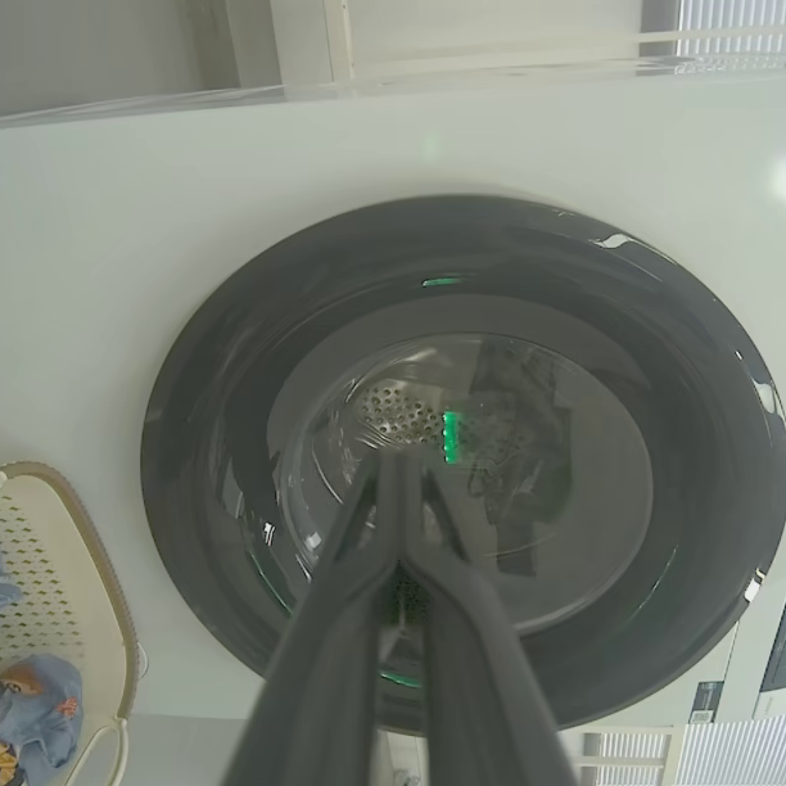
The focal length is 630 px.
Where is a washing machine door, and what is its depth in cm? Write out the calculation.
Pixel: (212, 416)
Endpoints: (149, 397), (784, 502)
Apparent size = sqrt((784 - 149)**2 + (502 - 397)**2) = 644 px
Real size ~ 45.7 cm
Depth = focal length * real size / apparent size = 630 * 45.7 / 644 = 44.7 cm
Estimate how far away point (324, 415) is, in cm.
50.6
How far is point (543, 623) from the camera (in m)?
0.561
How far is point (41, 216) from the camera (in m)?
0.426
